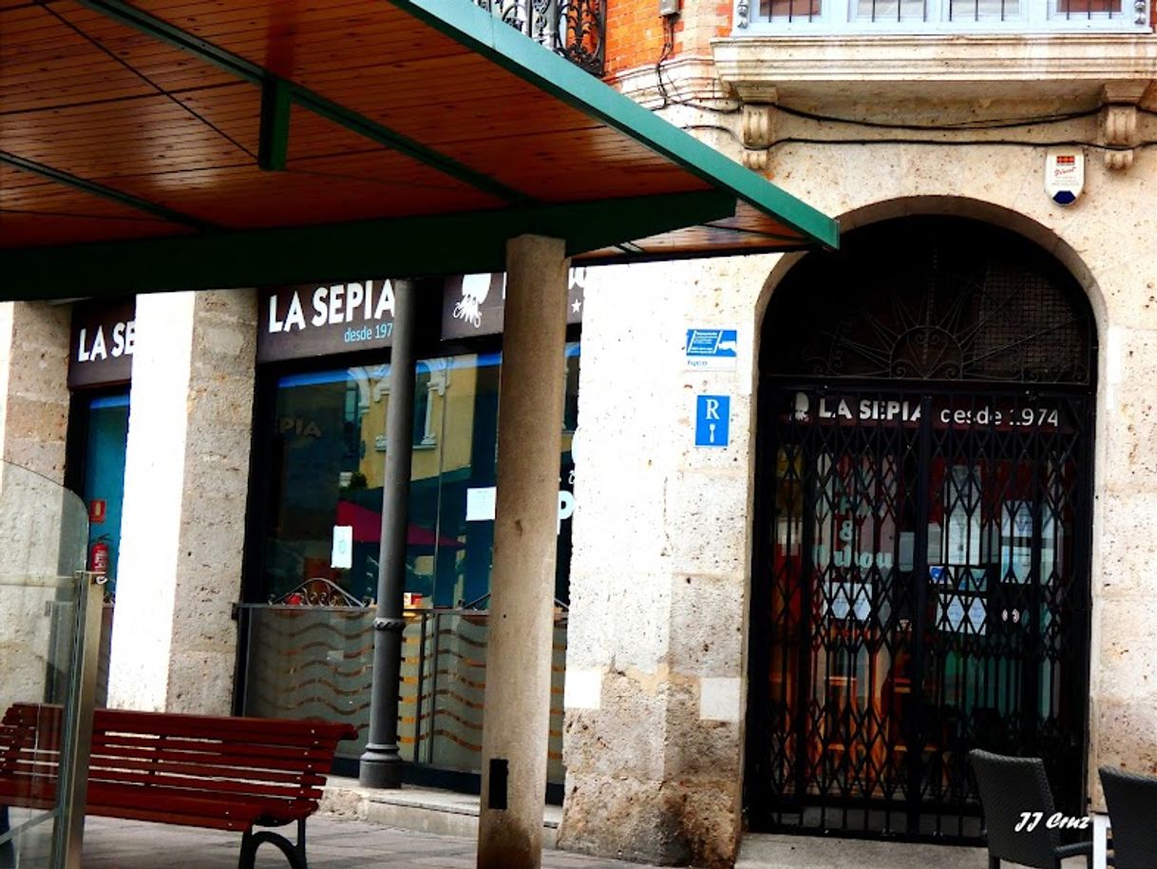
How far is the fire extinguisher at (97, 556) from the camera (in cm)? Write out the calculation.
Opposite edges: (101, 536), (99, 575)
Physical size ≈ 37.8 cm
Apparent size = sqrt((101 - 99)^2 + (575 - 536)^2) = 39 px
Focal length ≈ 1870 px
Depth = focal length * physical size / apparent size = 1870 * 37.8 / 39 = 1812.5 cm
